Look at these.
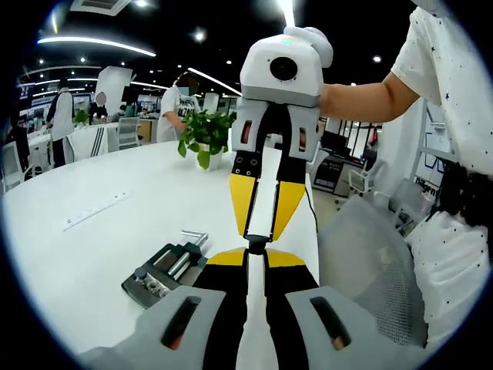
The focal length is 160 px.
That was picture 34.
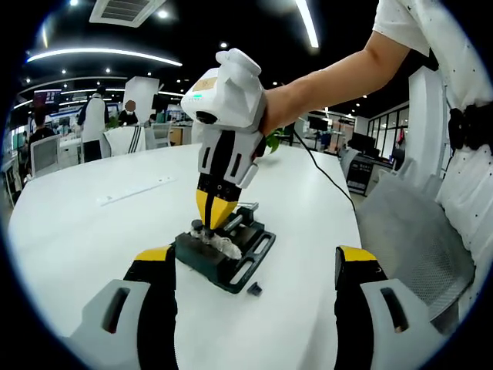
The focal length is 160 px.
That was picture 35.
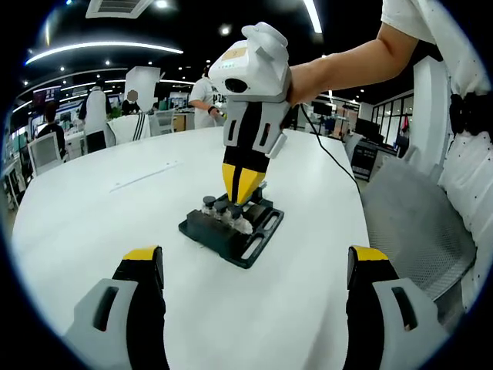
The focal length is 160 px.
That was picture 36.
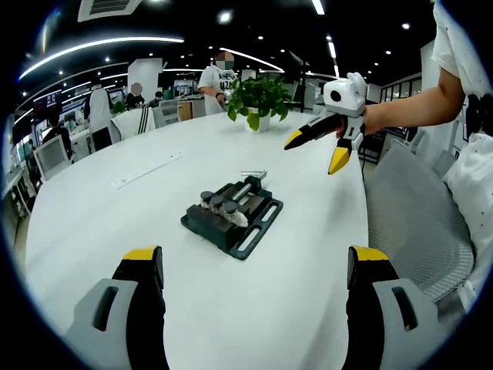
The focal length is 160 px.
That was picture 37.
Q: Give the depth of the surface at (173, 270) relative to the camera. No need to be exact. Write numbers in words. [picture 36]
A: Seventeen centimetres
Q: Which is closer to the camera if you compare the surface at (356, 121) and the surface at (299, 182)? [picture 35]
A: The surface at (299, 182)
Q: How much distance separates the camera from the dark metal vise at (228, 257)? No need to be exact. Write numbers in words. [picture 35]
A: Twenty centimetres
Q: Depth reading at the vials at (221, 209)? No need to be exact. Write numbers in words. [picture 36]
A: Twenty-two centimetres
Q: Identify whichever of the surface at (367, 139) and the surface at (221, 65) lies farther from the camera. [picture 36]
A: The surface at (367, 139)
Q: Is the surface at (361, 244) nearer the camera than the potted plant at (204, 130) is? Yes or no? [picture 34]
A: Yes
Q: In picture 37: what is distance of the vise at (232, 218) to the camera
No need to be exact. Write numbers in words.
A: Twenty-three centimetres
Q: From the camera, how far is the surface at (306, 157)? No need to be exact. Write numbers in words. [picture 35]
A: One hundred thirty-three centimetres
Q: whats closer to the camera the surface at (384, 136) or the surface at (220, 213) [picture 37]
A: The surface at (220, 213)
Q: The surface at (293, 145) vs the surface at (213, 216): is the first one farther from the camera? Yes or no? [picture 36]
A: Yes
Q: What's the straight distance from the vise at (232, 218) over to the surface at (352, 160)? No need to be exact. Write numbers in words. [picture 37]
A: Fifty-seven centimetres
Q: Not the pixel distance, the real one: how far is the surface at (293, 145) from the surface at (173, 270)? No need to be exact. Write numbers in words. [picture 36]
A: Ninety-eight centimetres
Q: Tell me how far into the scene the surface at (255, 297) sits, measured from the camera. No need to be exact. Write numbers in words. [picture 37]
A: Sixteen centimetres
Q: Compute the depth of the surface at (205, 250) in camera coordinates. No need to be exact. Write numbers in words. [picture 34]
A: Thirty-two centimetres
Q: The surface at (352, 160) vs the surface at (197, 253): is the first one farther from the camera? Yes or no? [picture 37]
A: Yes
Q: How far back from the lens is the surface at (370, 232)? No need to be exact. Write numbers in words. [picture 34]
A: Twenty-seven centimetres
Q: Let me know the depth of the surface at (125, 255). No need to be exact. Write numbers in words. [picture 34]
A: Twenty-three centimetres
